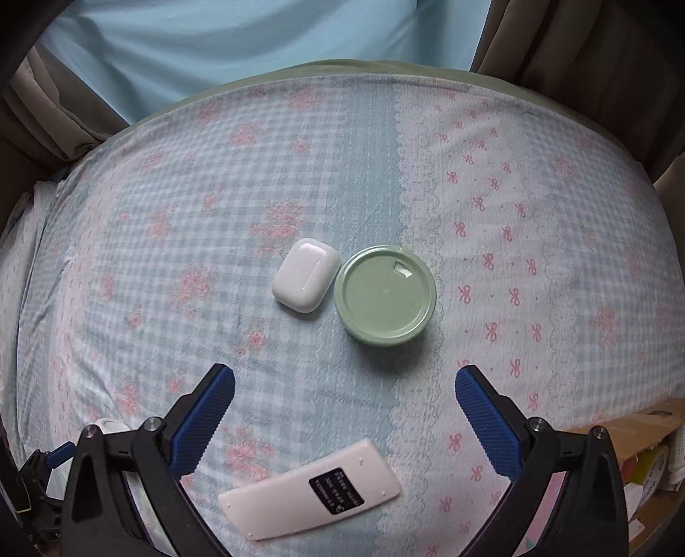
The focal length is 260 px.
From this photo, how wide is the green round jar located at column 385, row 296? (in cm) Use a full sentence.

The breadth of the green round jar located at column 385, row 296 is about 7 cm.

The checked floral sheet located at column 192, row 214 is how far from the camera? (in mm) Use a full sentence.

The estimated depth of the checked floral sheet located at column 192, row 214 from the camera is 253 mm.

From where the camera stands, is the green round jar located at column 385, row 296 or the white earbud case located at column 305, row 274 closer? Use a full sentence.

In this photo, of the green round jar located at column 385, row 296 and the white earbud case located at column 305, row 274, the one closer to the camera is the green round jar.

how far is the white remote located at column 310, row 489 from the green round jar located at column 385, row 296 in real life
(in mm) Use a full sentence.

The estimated distance from the white remote located at column 310, row 489 to the green round jar located at column 385, row 296 is 156 mm.

